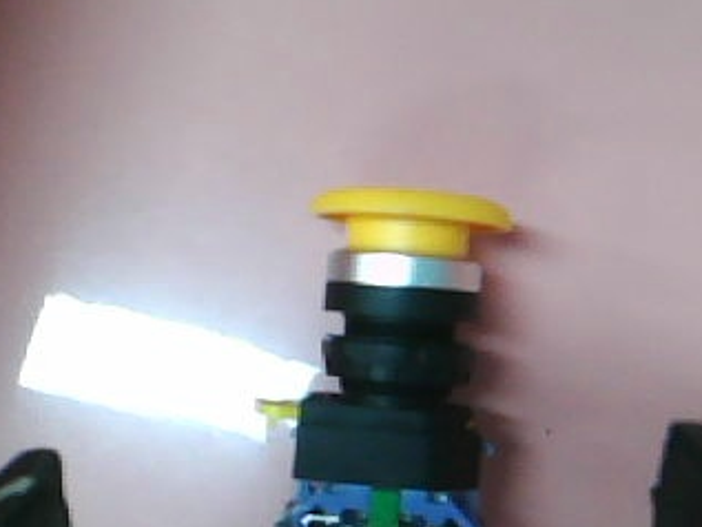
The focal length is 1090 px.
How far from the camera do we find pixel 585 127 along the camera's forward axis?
231 mm

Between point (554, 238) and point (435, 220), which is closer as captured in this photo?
point (435, 220)

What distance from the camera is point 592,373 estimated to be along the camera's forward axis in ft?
0.733

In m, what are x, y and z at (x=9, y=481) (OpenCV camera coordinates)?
(-0.032, 0.021, 0.104)

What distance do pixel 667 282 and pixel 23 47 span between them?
146 millimetres

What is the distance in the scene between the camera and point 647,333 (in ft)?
0.735

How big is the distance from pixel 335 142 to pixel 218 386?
0.186ft

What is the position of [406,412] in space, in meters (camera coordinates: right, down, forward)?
(0.010, 0.026, 0.194)

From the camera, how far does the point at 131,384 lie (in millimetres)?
224

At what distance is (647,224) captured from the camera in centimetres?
22.7

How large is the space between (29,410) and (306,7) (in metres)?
0.103

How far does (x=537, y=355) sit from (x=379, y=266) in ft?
0.154

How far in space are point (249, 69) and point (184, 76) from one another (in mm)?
14

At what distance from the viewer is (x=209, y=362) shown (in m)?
0.225

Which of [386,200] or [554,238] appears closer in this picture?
[386,200]

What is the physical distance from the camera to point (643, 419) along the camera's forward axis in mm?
221

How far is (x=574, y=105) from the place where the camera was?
23.1 centimetres

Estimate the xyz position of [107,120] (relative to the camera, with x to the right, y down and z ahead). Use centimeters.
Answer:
(-5.2, -3.1, 23.3)

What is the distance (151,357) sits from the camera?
225 millimetres

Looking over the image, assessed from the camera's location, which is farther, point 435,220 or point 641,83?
point 641,83
